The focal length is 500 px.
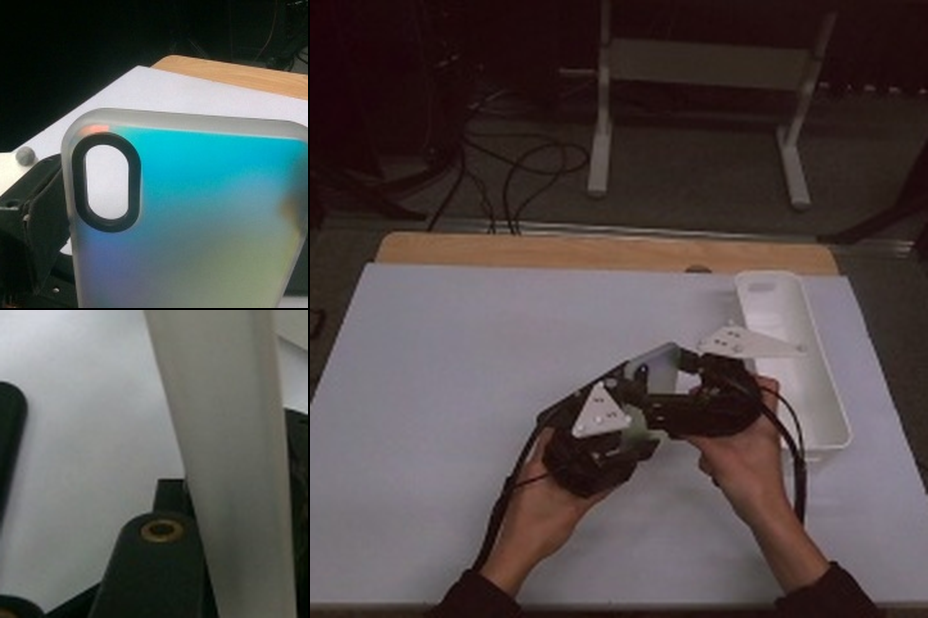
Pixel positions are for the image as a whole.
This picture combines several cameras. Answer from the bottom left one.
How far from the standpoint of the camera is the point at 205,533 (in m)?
0.072

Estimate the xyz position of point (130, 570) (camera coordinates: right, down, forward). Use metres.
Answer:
(-0.003, 0.014, 0.068)

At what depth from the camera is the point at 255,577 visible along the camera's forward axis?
0.246ft

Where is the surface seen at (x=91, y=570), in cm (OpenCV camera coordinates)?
(-2.2, 3.8, 18.8)

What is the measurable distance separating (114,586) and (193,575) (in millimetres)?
10

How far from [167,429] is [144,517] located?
14.8cm

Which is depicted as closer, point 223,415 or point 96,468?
point 223,415

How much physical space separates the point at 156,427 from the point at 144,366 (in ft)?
0.125

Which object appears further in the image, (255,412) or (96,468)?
(96,468)

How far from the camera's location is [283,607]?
7.8 centimetres

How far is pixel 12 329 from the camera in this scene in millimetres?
256

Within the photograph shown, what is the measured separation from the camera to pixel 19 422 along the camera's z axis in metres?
0.216

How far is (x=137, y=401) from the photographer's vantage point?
235mm

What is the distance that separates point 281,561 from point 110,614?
0.027m

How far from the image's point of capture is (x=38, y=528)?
19.6 centimetres

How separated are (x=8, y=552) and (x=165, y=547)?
0.428 ft

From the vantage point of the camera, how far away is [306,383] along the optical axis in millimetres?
248

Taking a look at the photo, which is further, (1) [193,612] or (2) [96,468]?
(2) [96,468]

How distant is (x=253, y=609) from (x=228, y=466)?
28 mm

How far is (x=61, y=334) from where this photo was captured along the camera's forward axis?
0.256 metres

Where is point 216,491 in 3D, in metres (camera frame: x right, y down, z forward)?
(0.008, 0.004, 0.066)
